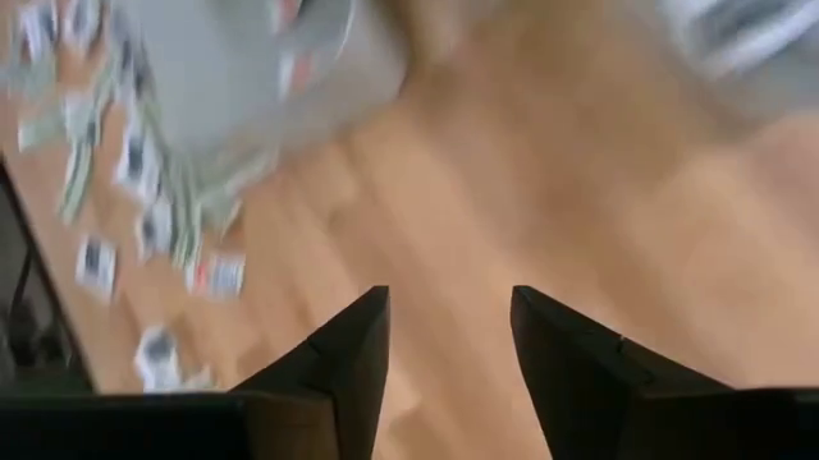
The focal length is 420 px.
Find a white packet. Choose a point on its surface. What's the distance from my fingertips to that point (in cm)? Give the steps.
Where the fingertips would meet: at (457, 300), depth ≈ 10.9 cm
White packet: at (97, 253), depth ≈ 40.1 cm
Forward = object depth − fingertip depth = 40.1 − 10.9 = 29.2 cm
Right of the fingertips ≈ -32.3 cm
Down from the fingertips ≈ 0.5 cm
Straight-line distance = √(forward² + right² + down²) = √(29.2² + (-32.3)² + 0.5²) = 43.5 cm
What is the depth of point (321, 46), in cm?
28.9
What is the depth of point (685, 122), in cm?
20.8
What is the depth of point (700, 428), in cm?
4.5
